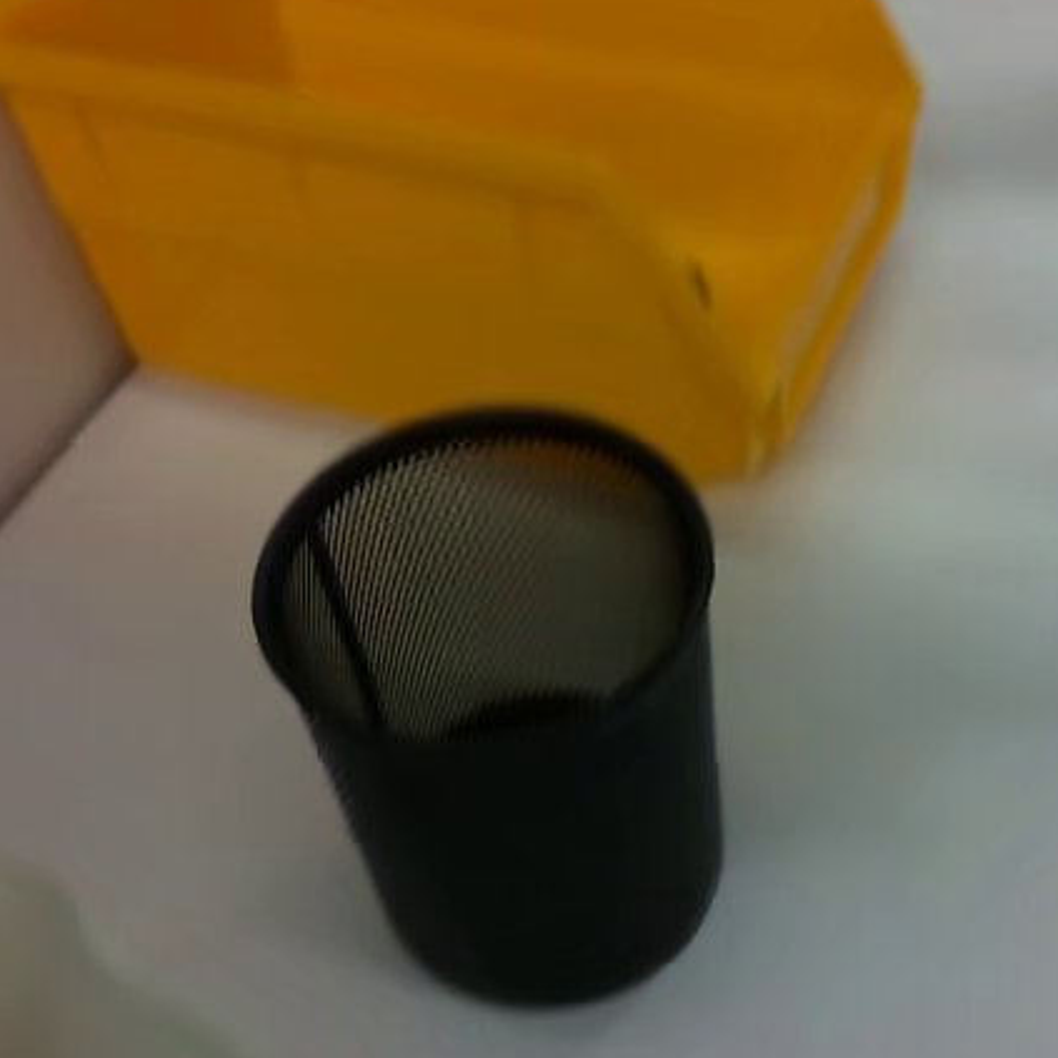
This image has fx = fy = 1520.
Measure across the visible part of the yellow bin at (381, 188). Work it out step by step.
Physical size ≈ 23.1 cm
Edges: (71, 221), (894, 221)
Size in pixels = 894 − 71 = 823 px
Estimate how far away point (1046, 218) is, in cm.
49.3
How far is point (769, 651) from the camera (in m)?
0.383
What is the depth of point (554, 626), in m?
0.345
